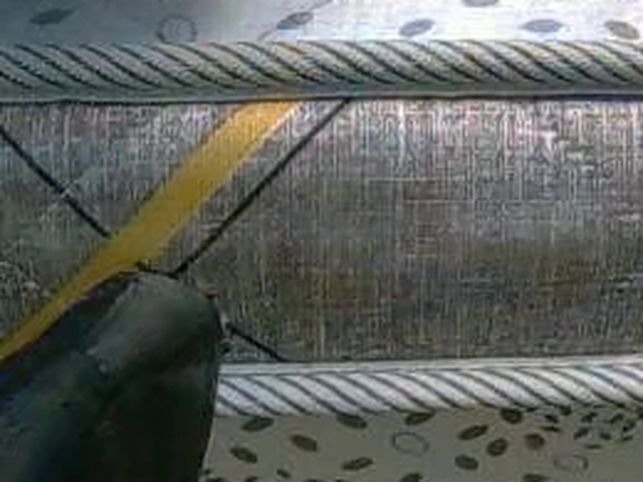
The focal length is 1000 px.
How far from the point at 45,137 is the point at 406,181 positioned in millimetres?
72

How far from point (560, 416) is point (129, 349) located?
165 mm

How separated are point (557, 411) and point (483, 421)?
1.7 centimetres

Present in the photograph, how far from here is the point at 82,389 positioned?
7.5 cm

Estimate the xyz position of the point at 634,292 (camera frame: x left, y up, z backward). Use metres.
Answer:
(-0.068, -0.011, -0.211)

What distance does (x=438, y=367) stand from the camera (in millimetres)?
223

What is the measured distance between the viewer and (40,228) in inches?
8.50

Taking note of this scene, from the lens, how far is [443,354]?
0.221 metres

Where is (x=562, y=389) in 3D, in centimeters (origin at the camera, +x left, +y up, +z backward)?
(-5.4, -3.3, -22.2)

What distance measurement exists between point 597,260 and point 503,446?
5.6cm

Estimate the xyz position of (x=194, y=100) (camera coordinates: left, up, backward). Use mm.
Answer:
(25, 28, -210)

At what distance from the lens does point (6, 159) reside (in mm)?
213

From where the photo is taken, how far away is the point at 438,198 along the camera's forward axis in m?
0.207

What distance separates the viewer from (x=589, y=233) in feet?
0.677

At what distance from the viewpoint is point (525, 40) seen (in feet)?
0.702

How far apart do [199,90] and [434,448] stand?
0.100 m

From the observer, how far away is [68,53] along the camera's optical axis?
21.6 cm

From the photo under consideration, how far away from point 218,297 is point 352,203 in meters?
0.035
